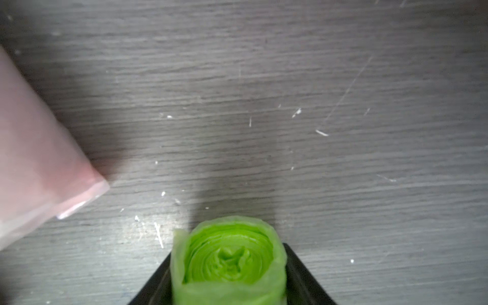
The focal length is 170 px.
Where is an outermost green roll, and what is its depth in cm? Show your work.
Pixel: (229, 258)
Edges: (170, 260), (286, 260)
Size in the image = 286 - 170 = 116 px
Real size ~ 5.3 cm
Depth = focal length * real size / size in the image = 170 * 5.3 / 116 = 7.8 cm
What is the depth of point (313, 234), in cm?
10.4
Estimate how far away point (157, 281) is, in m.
0.069
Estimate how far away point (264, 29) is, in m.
0.083
